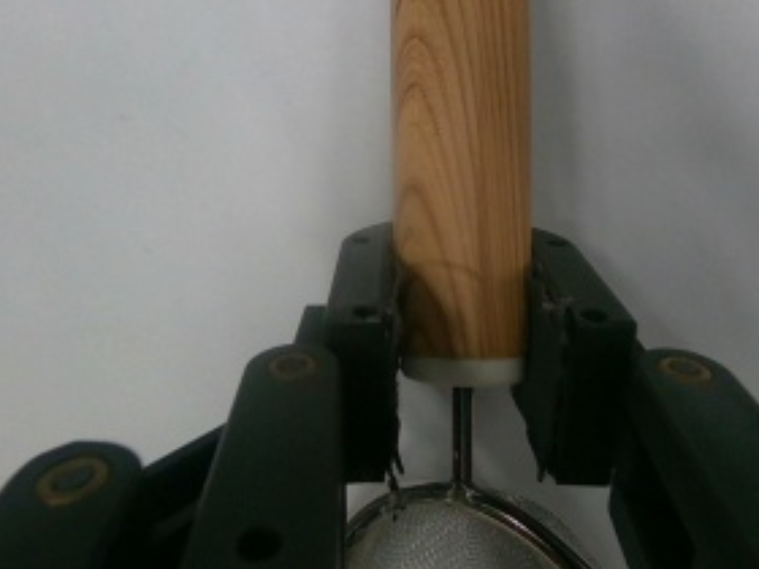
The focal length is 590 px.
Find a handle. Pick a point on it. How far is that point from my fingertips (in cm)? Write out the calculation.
Where the fingertips would meet: at (441, 283), depth: about 11.2 cm
Handle: at (462, 85), depth: about 8.7 cm
Ahead = object depth - fingertip depth = 8.7 - 11.2 = -2.5 cm
Right of the fingertips: about 0.1 cm
Down from the fingertips: about -3.1 cm
Straight-line distance = sqrt(ahead^2 + right^2 + down^2) = sqrt((-2.5)^2 + 0.1^2 + (-3.1)^2) = 4.0 cm
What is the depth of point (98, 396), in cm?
12.2
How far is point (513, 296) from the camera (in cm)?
8.8
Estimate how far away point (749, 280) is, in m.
0.111
